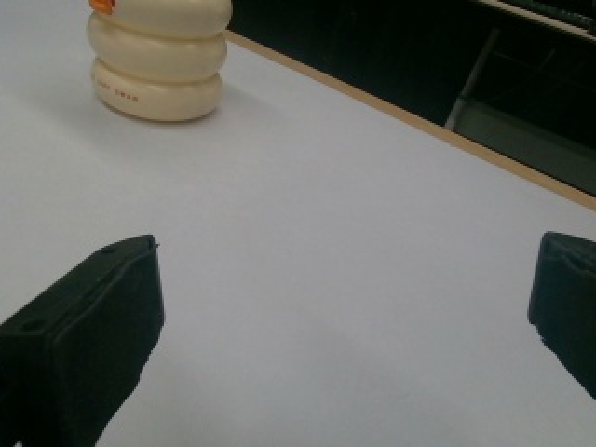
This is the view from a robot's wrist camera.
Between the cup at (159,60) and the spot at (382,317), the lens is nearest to the spot at (382,317).
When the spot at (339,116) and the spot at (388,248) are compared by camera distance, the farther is the spot at (339,116).
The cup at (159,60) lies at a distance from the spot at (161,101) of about 1.2 inches.
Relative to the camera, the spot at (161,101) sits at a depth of 12.2 inches.
